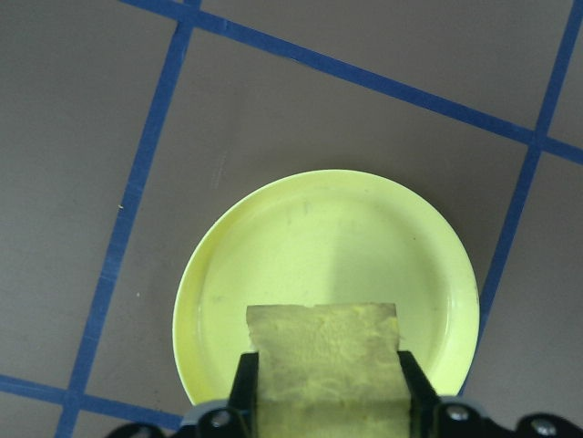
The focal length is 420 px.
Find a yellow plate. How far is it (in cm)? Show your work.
Position in the image: (321, 236)
Edges: (179, 288), (474, 279)
Size in the image = sqrt((474 - 179)**2 + (288 - 279)**2) = 295 px
True size ~ 18.0 cm
Depth = focal length * true size / size in the image = 420 * 18.0 / 295 = 25.6 cm
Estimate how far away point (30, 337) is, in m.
0.247
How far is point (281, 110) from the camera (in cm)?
25.6
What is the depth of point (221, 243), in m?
0.250
